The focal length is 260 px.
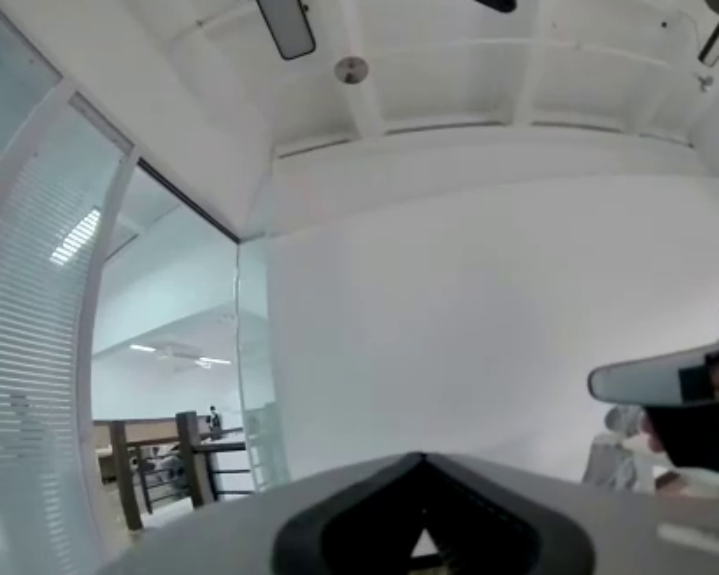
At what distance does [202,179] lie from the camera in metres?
1.40

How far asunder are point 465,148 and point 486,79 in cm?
70.7

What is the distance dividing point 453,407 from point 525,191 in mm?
1611

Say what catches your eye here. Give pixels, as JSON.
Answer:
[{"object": "glass door", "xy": [251, 404]}]

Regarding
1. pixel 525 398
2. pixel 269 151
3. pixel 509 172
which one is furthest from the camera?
pixel 269 151

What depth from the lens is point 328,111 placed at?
2.29 metres

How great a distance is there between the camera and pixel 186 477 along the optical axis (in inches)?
63.60

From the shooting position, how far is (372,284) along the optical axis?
1.68m

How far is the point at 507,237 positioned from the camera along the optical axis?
1.58 m

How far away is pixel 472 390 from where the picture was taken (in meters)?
1.31

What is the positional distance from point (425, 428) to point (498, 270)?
3.499 feet

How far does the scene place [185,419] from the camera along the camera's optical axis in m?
1.81

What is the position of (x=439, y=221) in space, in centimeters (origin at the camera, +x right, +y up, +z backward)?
(53.1, 45.9, -173.6)

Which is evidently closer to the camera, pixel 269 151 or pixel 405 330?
pixel 405 330

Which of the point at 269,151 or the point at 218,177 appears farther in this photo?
the point at 269,151

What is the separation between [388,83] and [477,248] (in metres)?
1.62

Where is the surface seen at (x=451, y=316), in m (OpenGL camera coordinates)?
(0.542, -0.166, -1.487)

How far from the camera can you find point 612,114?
194.5 cm
